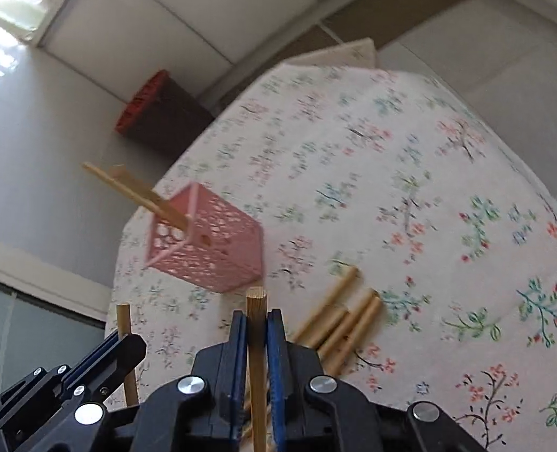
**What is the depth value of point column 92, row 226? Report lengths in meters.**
About 0.764 meters.

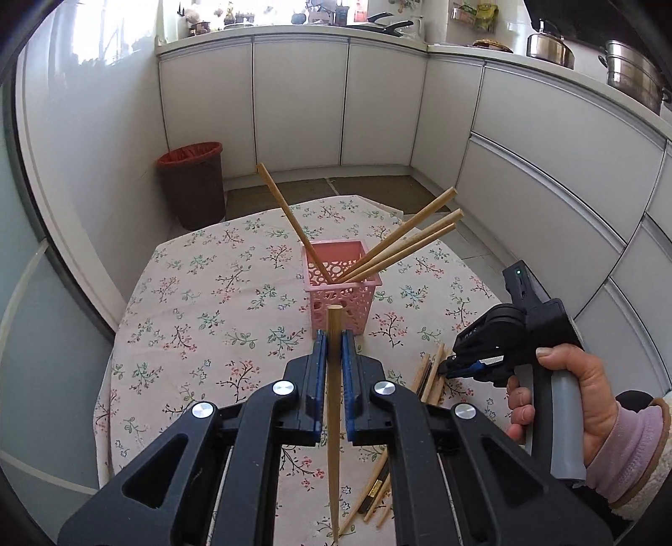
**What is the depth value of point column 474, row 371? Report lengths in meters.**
About 0.230 meters.

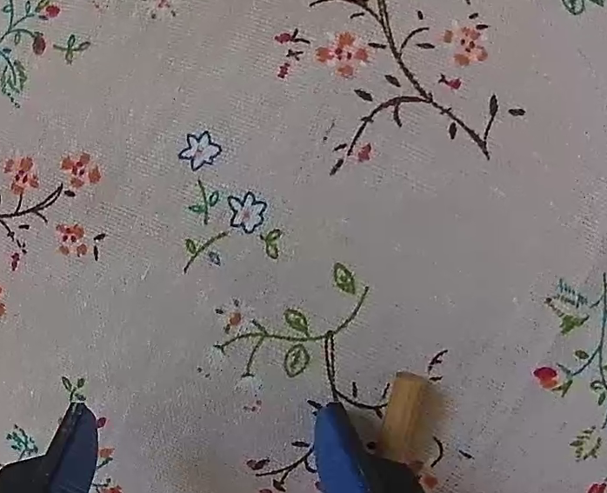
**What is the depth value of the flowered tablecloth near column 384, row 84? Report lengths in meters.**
About 0.114 meters.

